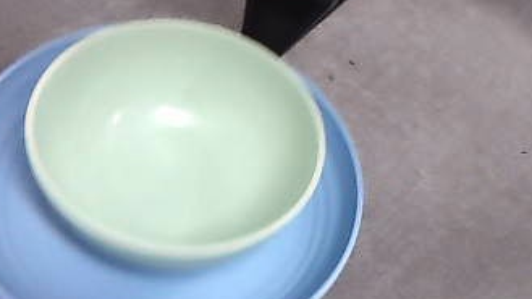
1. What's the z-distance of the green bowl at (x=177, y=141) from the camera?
43.6 centimeters
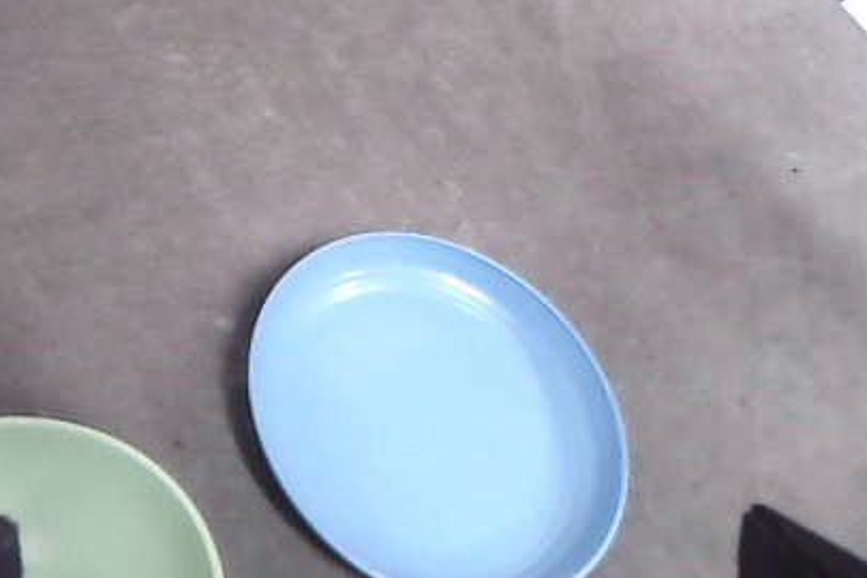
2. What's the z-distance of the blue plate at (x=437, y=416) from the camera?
48.6 centimeters
